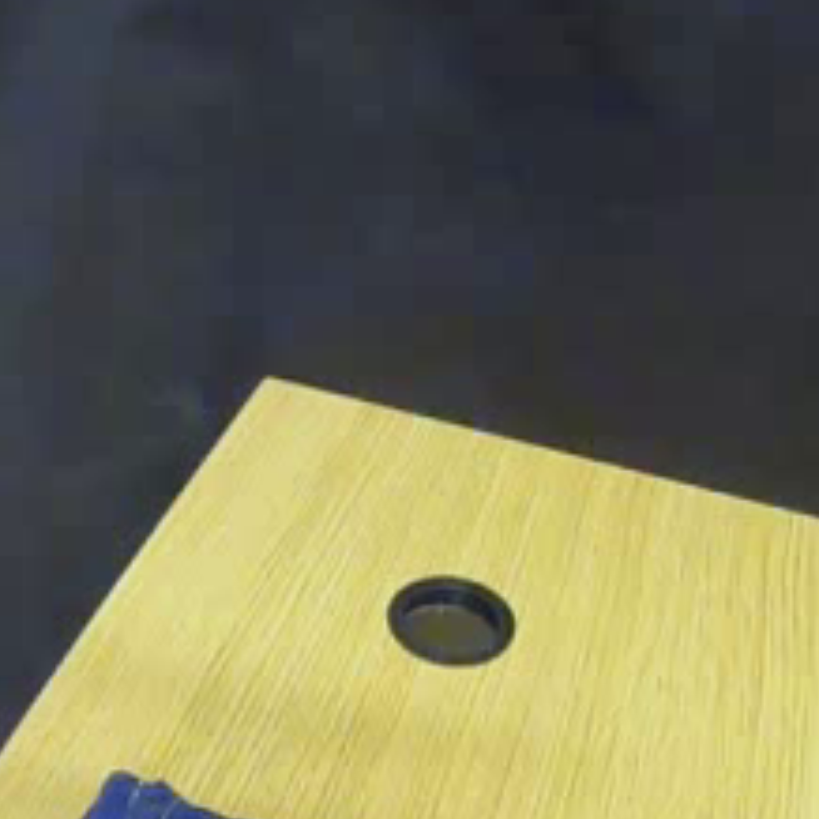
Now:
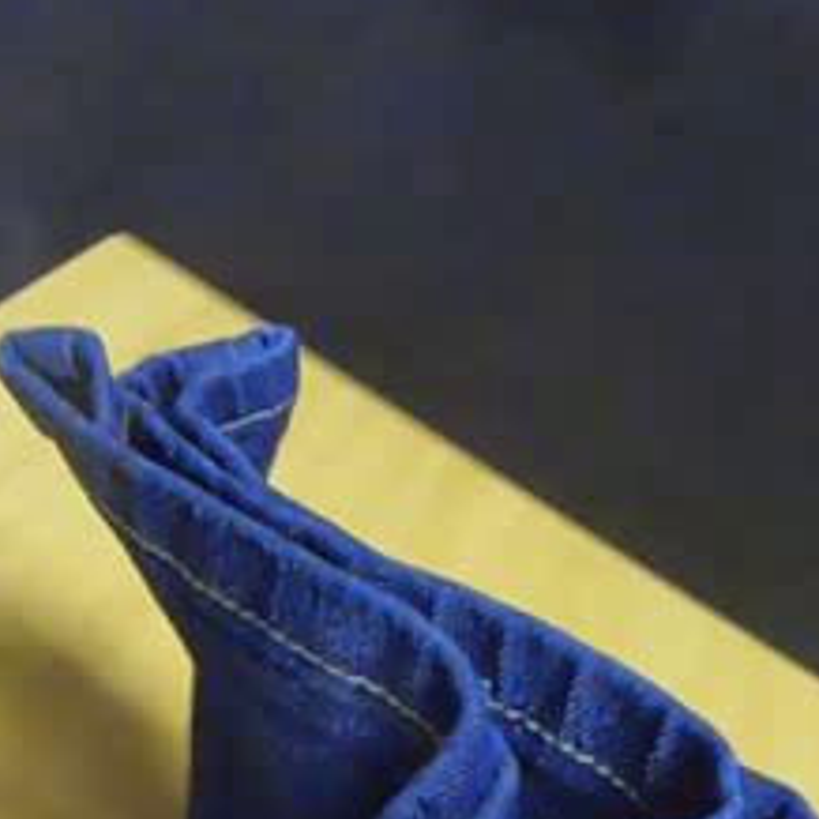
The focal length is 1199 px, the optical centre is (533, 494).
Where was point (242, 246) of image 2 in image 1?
[376, 360]
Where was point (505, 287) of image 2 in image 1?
[616, 320]
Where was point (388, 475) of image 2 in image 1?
[570, 509]
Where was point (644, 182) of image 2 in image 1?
[692, 201]
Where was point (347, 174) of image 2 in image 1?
[441, 268]
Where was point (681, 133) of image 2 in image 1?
[704, 151]
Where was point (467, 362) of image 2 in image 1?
[613, 390]
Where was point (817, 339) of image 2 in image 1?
out of view
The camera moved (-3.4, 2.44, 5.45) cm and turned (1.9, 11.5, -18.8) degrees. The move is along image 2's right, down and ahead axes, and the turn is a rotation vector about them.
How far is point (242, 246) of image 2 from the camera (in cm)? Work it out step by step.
Match in image 1: (376, 360)
Lens distortion: too large to triangulate
Estimated depth ≈ 51.2 cm
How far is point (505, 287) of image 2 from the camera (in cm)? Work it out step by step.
Match in image 1: (616, 320)
Lens distortion: too large to triangulate
Estimated depth ≈ 49.3 cm
